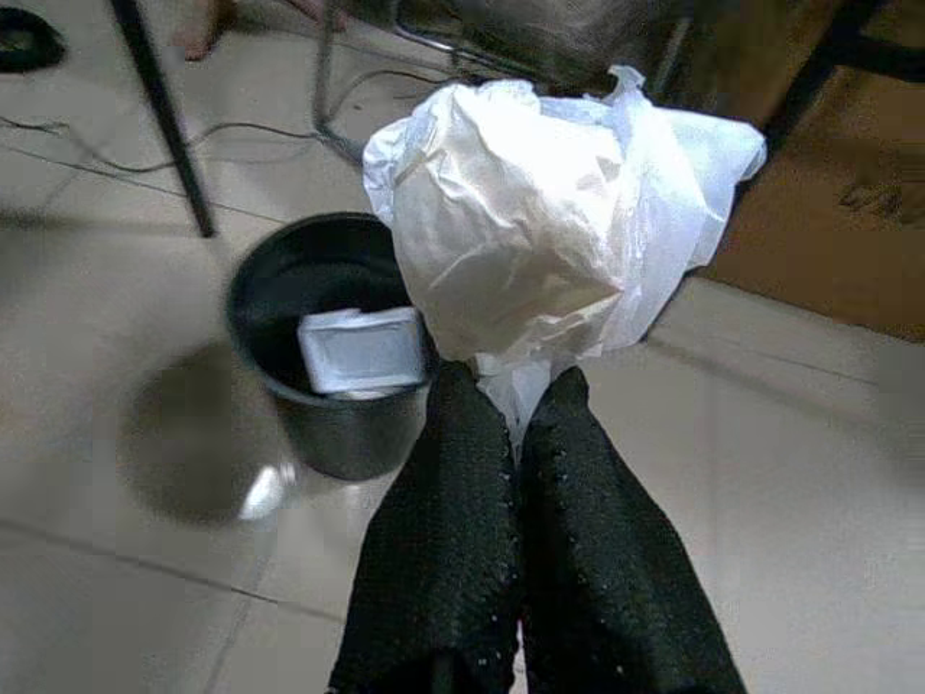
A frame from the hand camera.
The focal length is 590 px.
- Tell me how far into the scene the crumpled white plastic bag @ x=535, y=233 sits, measured from the camera.
- I'd estimate 0.075 m.
- Please work out how wide the crumpled white plastic bag @ x=535, y=233 is.
- I'd put it at 0.048 m.
